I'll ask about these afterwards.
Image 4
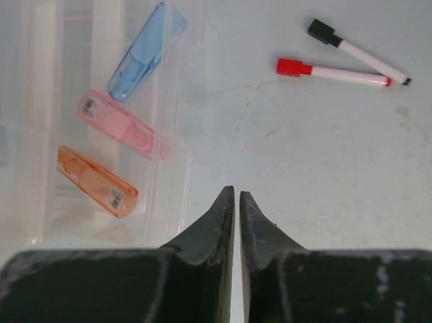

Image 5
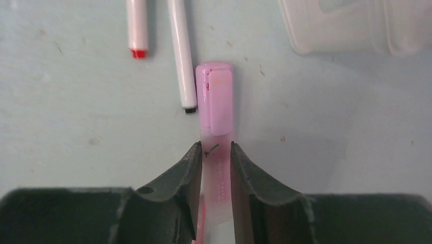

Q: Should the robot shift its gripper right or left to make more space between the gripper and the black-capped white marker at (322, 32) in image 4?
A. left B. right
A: A. left
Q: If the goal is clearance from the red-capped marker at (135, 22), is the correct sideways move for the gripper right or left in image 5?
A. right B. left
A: A. right
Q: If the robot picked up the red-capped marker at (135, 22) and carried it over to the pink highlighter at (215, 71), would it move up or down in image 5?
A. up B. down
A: B. down
